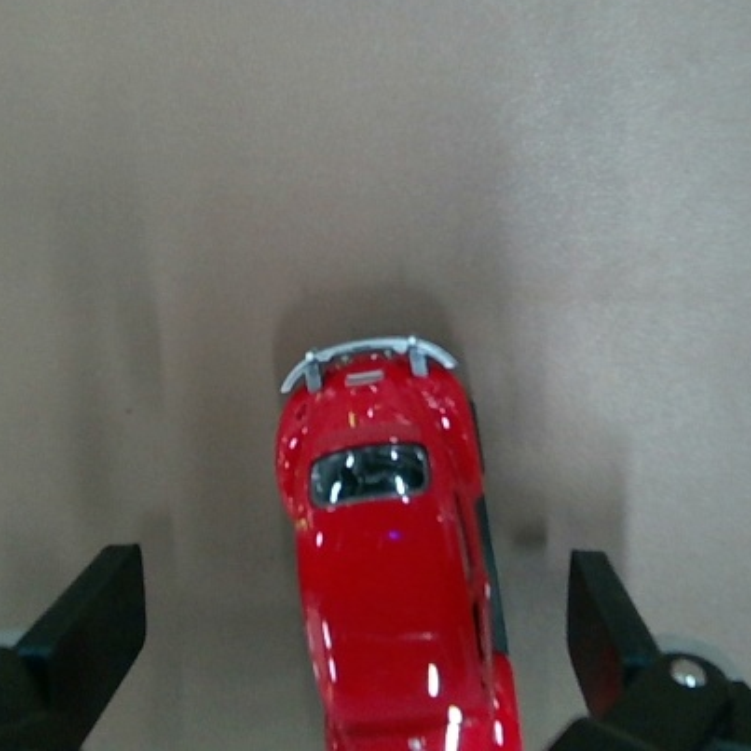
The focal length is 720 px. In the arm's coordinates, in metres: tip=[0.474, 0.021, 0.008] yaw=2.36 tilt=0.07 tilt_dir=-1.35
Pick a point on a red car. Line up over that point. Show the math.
Red car: pixel (392, 565)
Where the gripper would land: (363, 569)
Offset right in the image ≈ 0.008 m
Offset up in the image ≈ 0.012 m
Image right, in the arm's axes = (cos(yaw), sin(yaw)) = (cos(2.36), sin(2.36)) = (-0.710, 0.704)
Image up, in the arm's axes = (-sin(yaw), cos(yaw)) = (-0.704, -0.710)
Move = offset right · image right + offset up · image up = 0.008 · (-0.710, 0.704) + 0.012 · (-0.704, -0.710) = (-0.014, -0.003) m
New position = tip + move = (0.474, 0.021) + (-0.014, -0.003) = (0.460, 0.018) m
Length of the move = √((-0.014)² + (-0.003)²) = 0.014 m
Already lined up (within 0.02 m)? 0.014 < 0.02, so yes
